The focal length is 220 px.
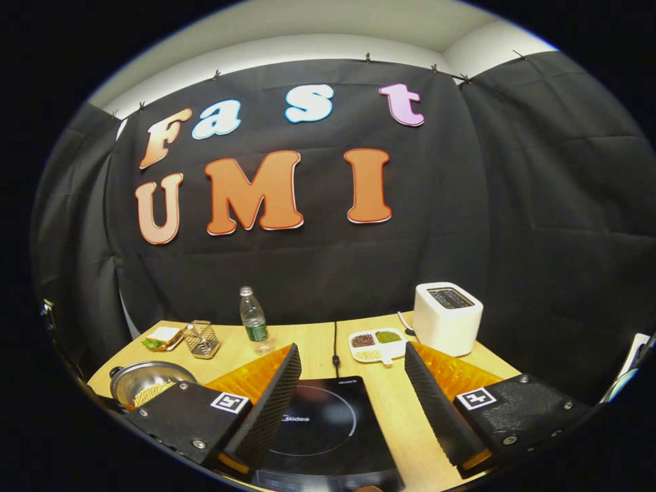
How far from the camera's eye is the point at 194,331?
19.28 inches

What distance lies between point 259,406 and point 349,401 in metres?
0.34

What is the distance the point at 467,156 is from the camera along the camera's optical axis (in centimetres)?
74.8

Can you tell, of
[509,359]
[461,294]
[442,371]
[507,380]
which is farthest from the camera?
[509,359]

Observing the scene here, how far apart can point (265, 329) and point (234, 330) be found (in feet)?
0.82

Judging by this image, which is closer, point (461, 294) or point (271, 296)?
point (461, 294)

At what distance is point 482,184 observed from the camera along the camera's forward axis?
0.77m

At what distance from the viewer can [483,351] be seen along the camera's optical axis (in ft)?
1.29

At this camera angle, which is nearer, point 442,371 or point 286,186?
point 442,371

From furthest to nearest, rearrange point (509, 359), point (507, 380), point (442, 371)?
point (509, 359), point (442, 371), point (507, 380)

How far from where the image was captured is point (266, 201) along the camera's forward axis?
743mm

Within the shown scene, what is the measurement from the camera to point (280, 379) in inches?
3.77

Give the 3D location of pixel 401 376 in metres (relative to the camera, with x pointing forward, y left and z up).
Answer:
(0.392, -0.159, -0.338)

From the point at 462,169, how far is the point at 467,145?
145 mm

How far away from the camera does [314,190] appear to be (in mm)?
750

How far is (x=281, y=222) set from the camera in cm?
75.8

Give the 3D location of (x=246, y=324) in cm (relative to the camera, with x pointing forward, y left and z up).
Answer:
(51.8, 22.2, -23.3)

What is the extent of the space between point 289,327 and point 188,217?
61.7cm

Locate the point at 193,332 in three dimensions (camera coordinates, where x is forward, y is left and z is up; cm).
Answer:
(48.5, 38.9, -27.0)

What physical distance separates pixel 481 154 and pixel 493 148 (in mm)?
81

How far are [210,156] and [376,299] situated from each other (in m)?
0.93

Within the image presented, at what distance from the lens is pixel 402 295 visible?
0.82m

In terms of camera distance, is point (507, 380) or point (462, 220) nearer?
point (507, 380)
